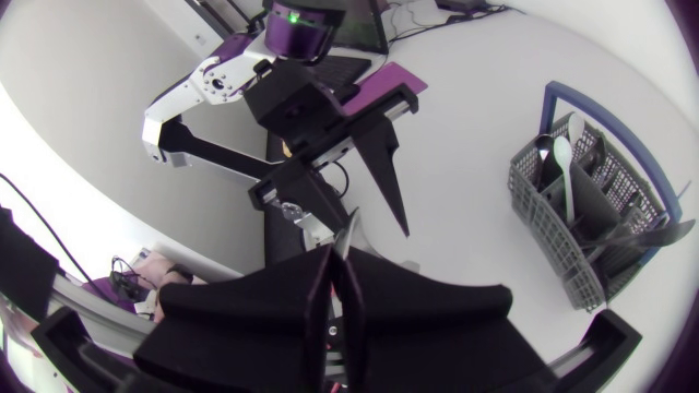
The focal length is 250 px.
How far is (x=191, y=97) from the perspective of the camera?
10.52 inches

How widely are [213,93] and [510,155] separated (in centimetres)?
48.1

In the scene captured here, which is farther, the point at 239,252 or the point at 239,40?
the point at 239,252

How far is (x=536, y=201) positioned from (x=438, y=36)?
0.759m

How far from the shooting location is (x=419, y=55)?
717mm

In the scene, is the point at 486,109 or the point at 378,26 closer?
the point at 486,109

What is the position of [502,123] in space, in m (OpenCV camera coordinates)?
(0.334, -0.123, 0.418)

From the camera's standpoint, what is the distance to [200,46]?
206.9 cm

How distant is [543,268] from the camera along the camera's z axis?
0.252 m

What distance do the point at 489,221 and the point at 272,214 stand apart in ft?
5.775

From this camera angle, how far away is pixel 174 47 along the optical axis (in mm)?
1777

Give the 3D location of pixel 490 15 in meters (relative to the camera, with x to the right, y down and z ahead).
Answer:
(0.566, -0.630, 0.639)

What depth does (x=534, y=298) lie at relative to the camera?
238 mm

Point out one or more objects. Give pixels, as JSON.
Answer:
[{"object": "basket", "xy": [591, 223]}]

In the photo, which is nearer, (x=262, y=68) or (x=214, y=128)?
(x=262, y=68)

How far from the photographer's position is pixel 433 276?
0.351 metres

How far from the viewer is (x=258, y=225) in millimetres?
1808

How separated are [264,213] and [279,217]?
20.1 centimetres
